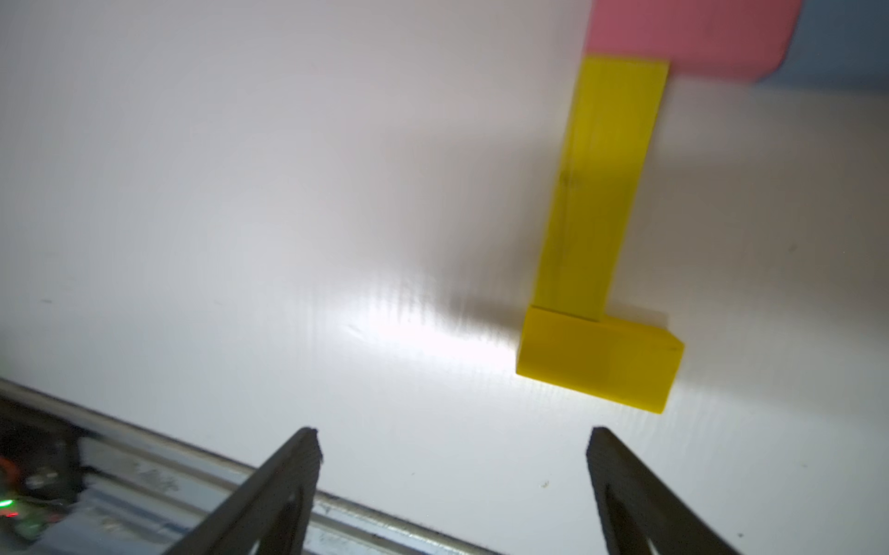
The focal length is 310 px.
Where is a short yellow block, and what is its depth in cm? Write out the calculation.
Pixel: (616, 359)
Opposite edges: (522, 333), (674, 375)
Size in the image = sqrt((674 - 522)**2 + (375 - 333)**2) = 158 px
True size ~ 5.9 cm
Distance = focal length * true size / size in the image = 310 * 5.9 / 158 = 11.6 cm
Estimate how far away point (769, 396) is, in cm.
12.8
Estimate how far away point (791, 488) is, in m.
0.13
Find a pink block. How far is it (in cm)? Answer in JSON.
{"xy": [727, 39], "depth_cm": 10.0}
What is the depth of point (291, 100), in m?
0.14
